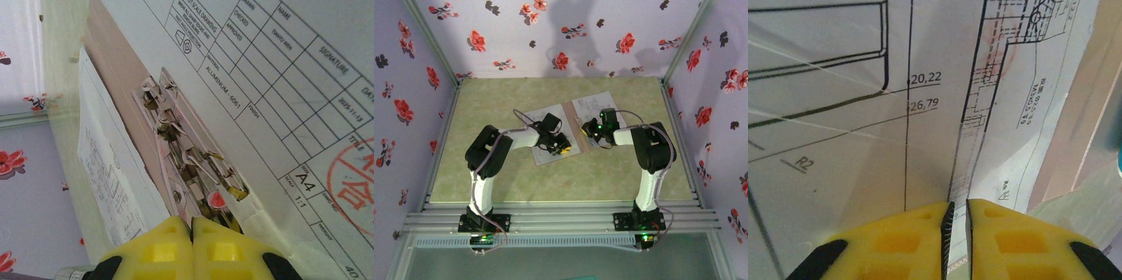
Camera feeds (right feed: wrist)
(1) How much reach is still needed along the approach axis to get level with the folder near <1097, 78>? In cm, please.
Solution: The forward distance from the fingertips along the tool axis to the folder near <1097, 78> is 3.9 cm.
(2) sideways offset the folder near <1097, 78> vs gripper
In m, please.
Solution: The side offset from the fingertips to the folder near <1097, 78> works out to 0.057 m right.
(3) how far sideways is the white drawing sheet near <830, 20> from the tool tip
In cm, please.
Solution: With respect to the gripper tips, the lateral displacement of the white drawing sheet near <830, 20> is 2.0 cm left.
